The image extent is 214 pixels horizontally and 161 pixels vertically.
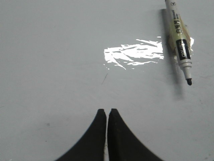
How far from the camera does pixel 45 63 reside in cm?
22.2

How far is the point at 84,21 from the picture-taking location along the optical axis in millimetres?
249

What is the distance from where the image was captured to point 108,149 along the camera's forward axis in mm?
103

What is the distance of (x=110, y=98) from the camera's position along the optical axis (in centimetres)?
20.6

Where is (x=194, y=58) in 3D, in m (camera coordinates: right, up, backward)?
(0.122, 0.021, -0.231)

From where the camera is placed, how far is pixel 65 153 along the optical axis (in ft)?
0.213

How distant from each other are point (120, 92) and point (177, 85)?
0.076m

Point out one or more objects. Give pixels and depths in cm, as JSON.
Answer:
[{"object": "marker", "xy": [180, 43], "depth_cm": 21.1}, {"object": "short thin dark stroke", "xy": [104, 79], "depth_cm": 21.6}]

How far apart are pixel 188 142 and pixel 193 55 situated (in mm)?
116

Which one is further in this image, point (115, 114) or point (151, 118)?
point (151, 118)

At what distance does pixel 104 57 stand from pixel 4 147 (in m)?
0.156

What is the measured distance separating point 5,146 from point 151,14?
0.261 m

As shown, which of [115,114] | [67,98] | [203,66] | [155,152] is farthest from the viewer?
[203,66]

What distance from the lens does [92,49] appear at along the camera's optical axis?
0.233 meters

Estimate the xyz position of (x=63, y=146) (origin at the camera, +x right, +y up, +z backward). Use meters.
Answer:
(-0.049, -0.080, -0.184)

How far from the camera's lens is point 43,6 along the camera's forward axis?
258 mm

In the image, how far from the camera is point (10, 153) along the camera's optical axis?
179 millimetres

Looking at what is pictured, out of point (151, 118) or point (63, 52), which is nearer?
point (151, 118)
